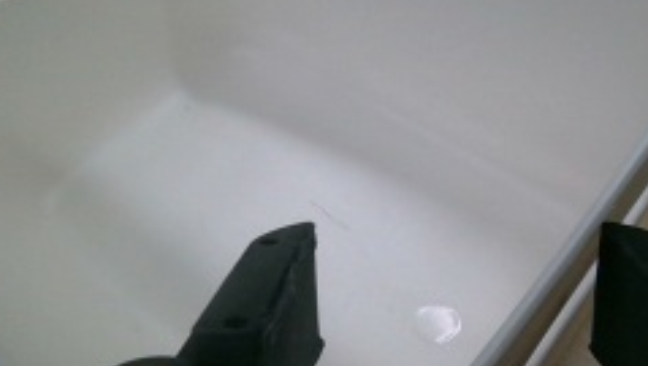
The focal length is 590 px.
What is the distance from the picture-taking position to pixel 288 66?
0.31m

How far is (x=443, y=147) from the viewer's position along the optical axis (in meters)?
0.27

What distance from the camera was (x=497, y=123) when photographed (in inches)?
9.88

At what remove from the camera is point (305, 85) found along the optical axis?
0.990 feet

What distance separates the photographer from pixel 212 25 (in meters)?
0.32

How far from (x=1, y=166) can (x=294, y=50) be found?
5.73 inches

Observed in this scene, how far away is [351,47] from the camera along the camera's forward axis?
0.936ft

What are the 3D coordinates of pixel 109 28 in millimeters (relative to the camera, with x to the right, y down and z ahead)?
(-102, -74, 309)

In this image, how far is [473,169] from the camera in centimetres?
25.9

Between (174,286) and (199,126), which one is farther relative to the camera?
(199,126)

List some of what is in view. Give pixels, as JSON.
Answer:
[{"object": "bin", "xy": [375, 63]}]

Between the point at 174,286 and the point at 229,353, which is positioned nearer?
the point at 229,353

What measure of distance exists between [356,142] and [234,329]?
21.7 cm

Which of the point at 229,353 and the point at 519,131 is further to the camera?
the point at 519,131

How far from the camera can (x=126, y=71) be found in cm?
32.0

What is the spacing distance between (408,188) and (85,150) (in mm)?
165

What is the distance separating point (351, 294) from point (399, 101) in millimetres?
94

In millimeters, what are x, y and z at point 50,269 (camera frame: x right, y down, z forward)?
(-119, 39, 276)
